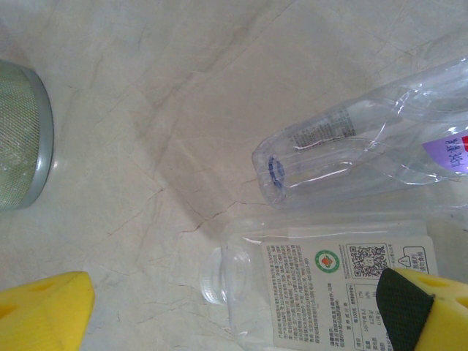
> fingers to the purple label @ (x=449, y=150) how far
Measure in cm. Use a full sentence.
The gap between the jaw tips and the purple label @ (x=449, y=150) is about 10.8 cm.
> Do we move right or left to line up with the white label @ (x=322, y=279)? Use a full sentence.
To reach the white label @ (x=322, y=279), the hand has to go right.
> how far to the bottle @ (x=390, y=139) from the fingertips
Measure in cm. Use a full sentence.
From the fingertips, the distance to the bottle @ (x=390, y=139) comes to 14.3 cm.
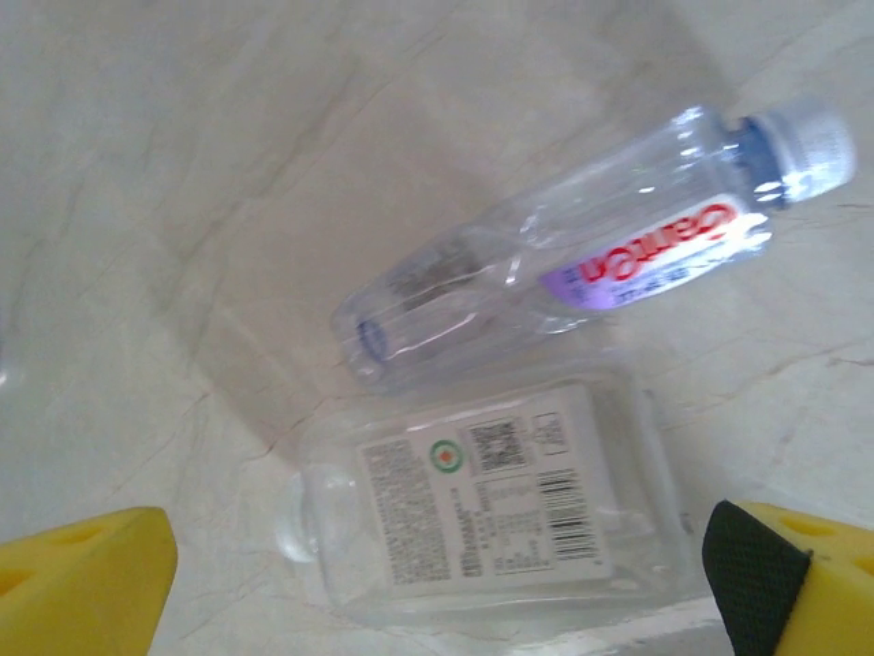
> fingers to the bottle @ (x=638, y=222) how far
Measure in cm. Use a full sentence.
The gap between the jaw tips and the bottle @ (x=638, y=222) is about 12.2 cm.
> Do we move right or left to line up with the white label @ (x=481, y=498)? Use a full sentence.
To reach the white label @ (x=481, y=498), the hand has to go right.
